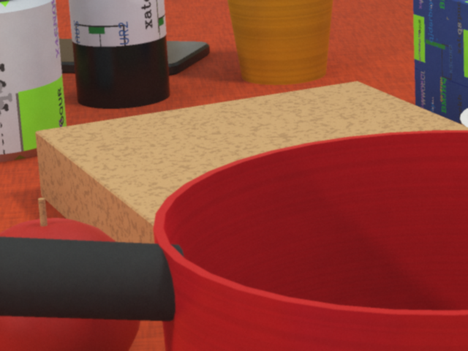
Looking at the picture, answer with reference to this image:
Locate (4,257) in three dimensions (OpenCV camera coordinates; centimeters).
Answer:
(-6.2, 2.2, 42.6)

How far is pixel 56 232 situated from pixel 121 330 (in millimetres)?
42

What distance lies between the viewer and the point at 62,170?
77.0 centimetres

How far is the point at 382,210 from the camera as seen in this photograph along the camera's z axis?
54.8 cm

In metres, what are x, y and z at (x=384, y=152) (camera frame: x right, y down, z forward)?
(0.052, -0.008, 0.543)

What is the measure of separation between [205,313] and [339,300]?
139 mm

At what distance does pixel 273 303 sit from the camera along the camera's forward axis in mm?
400

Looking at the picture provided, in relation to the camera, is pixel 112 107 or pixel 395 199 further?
pixel 112 107

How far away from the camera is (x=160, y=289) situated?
17.17 inches

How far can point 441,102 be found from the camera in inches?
35.00

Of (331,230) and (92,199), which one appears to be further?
(92,199)

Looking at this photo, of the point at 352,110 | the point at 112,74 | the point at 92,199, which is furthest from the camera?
the point at 112,74

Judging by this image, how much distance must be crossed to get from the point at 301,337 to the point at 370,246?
0.16 metres

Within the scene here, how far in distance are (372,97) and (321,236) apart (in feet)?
0.99

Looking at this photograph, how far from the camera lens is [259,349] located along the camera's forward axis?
408mm

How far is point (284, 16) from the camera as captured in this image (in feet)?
3.31

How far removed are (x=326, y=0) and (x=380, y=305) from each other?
0.49m

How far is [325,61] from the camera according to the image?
1041 millimetres

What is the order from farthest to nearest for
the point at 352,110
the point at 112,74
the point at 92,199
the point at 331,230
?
the point at 112,74 → the point at 352,110 → the point at 92,199 → the point at 331,230

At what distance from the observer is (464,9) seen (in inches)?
33.45

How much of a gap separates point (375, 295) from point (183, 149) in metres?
0.22

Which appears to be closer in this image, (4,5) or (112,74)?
(4,5)

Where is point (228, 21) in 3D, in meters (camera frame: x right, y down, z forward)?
(-0.004, -0.121, 1.240)
